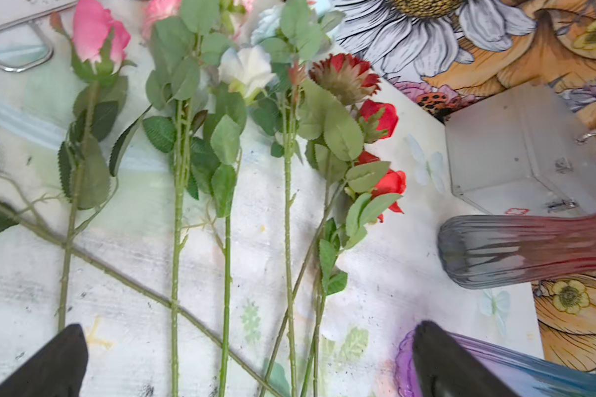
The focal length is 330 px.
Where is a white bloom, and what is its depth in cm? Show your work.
Position in the image: (246, 72)
Opposite edges: (227, 49), (263, 88)
Size in pixels = sqrt((263 - 227)**2 + (88 - 49)**2) = 53 px
Real size ~ 5.2 cm
Distance from the camera = focal length * real size / size in pixels = 330 * 5.2 / 53 = 32.4 cm
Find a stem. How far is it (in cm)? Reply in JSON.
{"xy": [94, 86], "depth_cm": 27.8}
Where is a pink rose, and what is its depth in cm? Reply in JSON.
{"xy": [163, 4], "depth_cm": 30.6}
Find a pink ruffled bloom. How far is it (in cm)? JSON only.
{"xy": [94, 23], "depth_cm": 26.7}
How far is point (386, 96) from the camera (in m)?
0.581
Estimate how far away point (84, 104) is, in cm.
28.4
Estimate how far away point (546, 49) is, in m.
0.502
